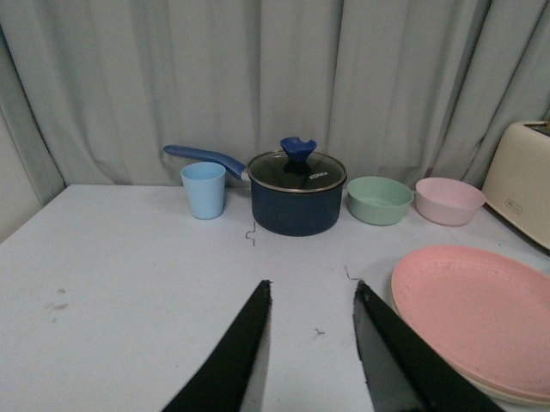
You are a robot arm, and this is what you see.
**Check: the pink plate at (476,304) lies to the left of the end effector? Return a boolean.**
false

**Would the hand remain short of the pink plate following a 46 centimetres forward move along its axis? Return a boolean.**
false

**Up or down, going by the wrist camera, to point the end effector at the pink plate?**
down

